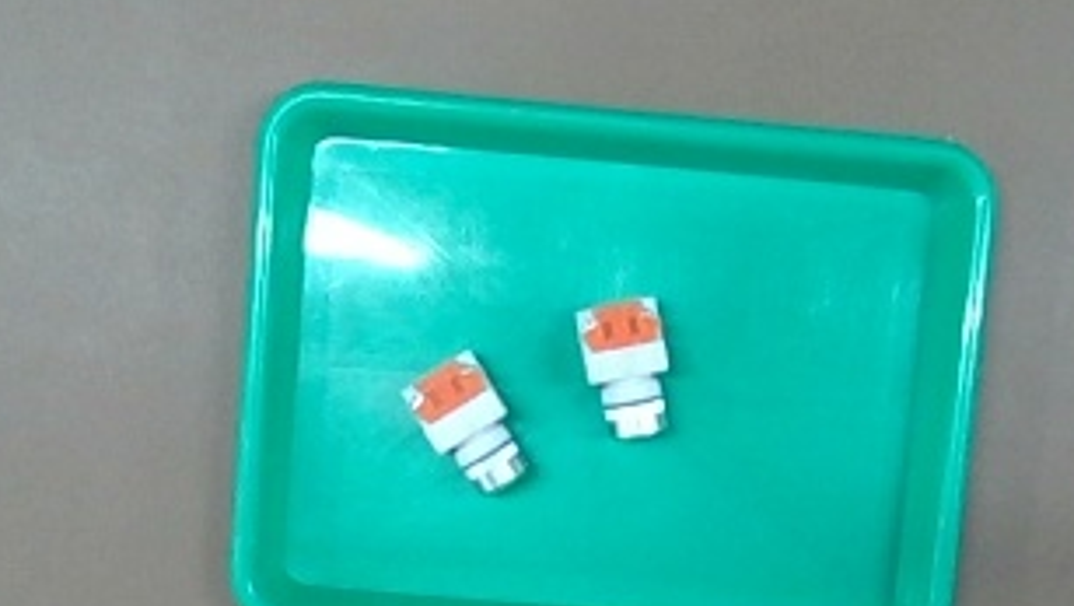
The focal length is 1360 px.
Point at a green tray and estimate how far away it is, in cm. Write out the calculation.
Pixel: (771, 537)
Edge pixels: (250, 353), (971, 420)
Size in pixels = sqrt((971 - 250)^2 + (420 - 353)^2) = 724 px
Physical size ≈ 33.8 cm
Depth = focal length * physical size / size in pixels = 1360 * 33.8 / 724 = 63.5 cm
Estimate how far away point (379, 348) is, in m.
0.647
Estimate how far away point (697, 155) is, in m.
0.631
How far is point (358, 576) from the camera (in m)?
0.659
